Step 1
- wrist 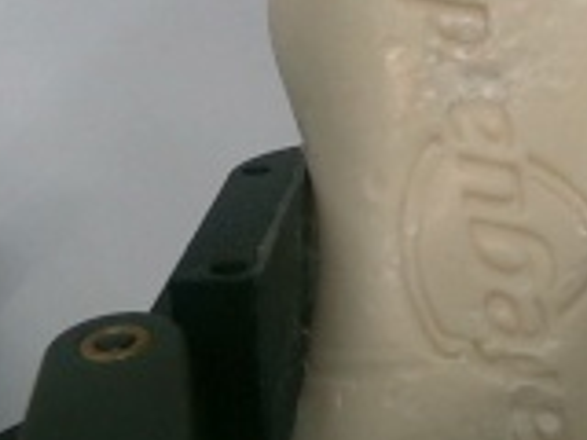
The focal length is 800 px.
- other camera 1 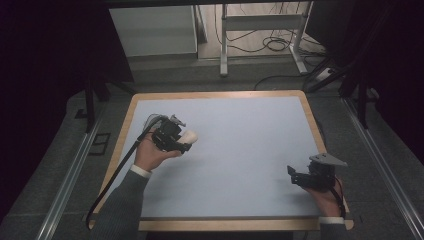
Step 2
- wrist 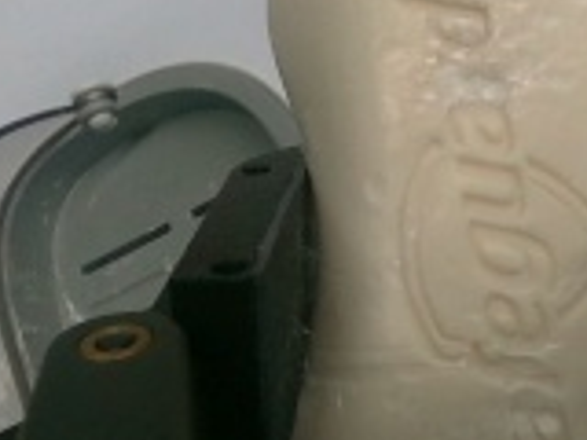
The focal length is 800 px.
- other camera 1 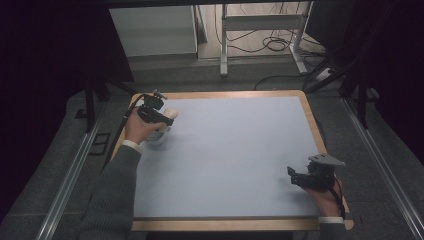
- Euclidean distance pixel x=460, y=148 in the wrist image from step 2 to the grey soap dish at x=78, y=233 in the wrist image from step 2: 13.5 centimeters
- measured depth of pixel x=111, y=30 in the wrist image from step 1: 23.4 centimeters
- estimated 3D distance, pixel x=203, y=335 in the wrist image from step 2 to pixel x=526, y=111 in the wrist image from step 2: 3.8 centimeters
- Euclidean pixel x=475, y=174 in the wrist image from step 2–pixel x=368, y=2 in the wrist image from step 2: 2.0 centimeters
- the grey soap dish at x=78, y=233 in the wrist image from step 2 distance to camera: 19.6 centimeters
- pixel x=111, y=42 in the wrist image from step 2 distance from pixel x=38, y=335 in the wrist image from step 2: 9.0 centimeters
